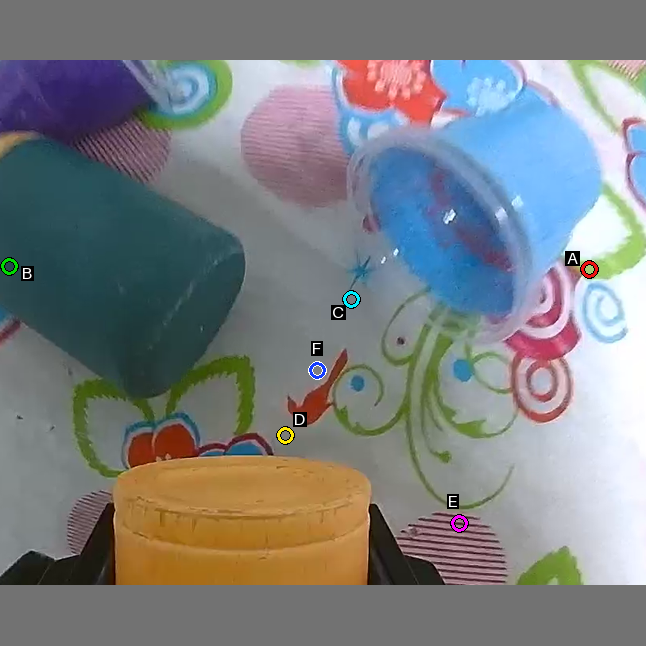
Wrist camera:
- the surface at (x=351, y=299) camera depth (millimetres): 192
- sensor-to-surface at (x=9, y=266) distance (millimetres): 140
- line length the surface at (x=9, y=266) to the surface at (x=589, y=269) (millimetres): 234
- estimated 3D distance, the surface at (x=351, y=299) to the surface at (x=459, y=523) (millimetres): 97
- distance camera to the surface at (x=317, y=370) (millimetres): 186
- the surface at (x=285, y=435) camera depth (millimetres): 180
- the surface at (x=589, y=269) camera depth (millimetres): 200
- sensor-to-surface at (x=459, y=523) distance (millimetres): 175
